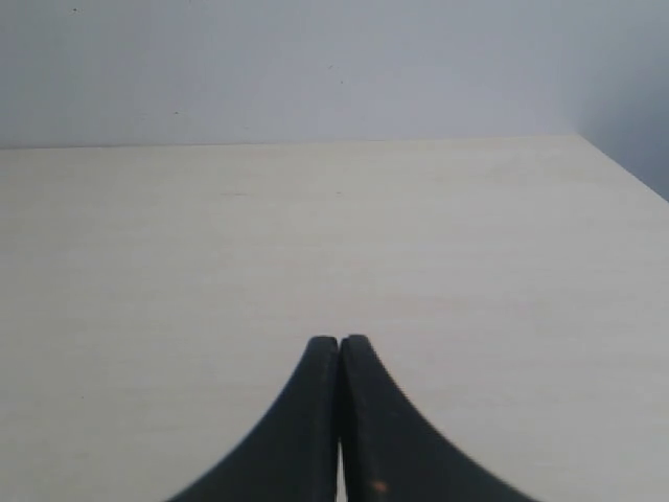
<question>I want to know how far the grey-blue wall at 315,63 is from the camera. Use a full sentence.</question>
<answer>In camera coordinates, the grey-blue wall at 315,63 has a depth of 62.8cm.</answer>
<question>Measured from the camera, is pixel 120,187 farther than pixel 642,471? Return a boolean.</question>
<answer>True</answer>
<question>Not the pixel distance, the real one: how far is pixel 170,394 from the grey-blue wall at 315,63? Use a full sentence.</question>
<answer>The grey-blue wall at 315,63 lies at a distance from pixel 170,394 of about 43.5cm.</answer>
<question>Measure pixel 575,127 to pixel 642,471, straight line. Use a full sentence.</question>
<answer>Pixel 575,127 and pixel 642,471 sit about 52.3cm from each other.</answer>
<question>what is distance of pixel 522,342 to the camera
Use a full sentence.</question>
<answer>Relative to the camera, pixel 522,342 sits at a depth of 37.6cm.</answer>
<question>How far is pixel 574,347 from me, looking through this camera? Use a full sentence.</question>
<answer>From the viewpoint of this photo, pixel 574,347 is 37.3cm away.</answer>
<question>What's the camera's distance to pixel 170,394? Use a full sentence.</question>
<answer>The camera's distance to pixel 170,394 comes out to 33.4cm.</answer>
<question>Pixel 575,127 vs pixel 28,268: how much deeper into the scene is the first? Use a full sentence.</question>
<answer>The depth of pixel 575,127 exceeds that of pixel 28,268 by 26.3cm.</answer>
